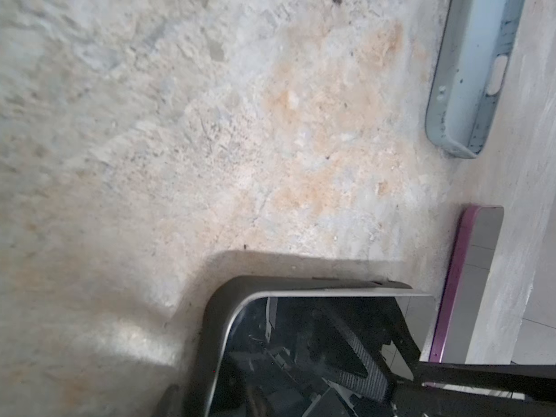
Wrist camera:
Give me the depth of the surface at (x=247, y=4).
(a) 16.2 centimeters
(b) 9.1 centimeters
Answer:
(b)
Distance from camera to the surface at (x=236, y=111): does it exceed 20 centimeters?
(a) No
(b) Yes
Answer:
(a)
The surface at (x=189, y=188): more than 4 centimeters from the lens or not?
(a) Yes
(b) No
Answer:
(a)
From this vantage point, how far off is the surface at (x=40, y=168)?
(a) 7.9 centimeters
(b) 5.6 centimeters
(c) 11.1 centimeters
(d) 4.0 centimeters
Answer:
(b)
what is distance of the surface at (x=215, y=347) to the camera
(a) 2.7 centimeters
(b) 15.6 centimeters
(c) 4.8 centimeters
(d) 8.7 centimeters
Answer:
(d)
